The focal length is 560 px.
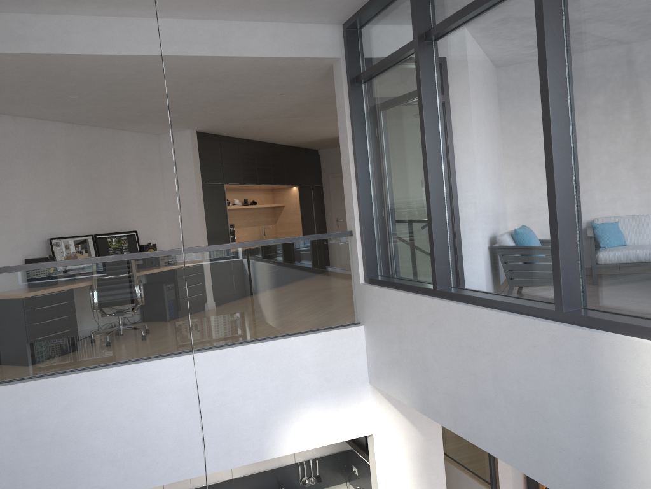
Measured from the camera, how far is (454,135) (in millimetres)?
3937

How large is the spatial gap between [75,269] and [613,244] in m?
3.86

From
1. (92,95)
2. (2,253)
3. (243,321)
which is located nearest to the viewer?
(243,321)

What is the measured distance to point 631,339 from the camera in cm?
253

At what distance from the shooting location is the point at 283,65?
5.31 meters

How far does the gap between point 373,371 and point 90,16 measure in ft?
12.6

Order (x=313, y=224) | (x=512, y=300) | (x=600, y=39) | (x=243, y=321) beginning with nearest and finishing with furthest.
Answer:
(x=600, y=39) < (x=512, y=300) < (x=243, y=321) < (x=313, y=224)

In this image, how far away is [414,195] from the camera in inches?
179

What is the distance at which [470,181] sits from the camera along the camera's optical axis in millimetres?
3815

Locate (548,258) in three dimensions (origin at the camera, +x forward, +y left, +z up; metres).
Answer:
(3.20, -1.27, -0.08)

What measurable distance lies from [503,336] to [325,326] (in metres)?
2.21

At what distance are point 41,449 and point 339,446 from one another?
412 cm

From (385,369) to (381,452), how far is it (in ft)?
3.27

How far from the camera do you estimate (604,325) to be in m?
2.72

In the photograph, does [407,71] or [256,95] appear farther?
[256,95]

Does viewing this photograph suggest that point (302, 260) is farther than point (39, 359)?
Yes

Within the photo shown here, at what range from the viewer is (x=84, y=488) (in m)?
4.50

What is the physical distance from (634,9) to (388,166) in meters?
2.54

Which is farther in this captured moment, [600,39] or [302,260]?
[302,260]

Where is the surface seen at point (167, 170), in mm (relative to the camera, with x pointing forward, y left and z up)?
(8577, 2403, 1117)

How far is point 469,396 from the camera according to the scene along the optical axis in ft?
12.4

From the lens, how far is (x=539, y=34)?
2921mm

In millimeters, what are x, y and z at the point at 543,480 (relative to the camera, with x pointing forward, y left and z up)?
(3178, -1231, -1328)
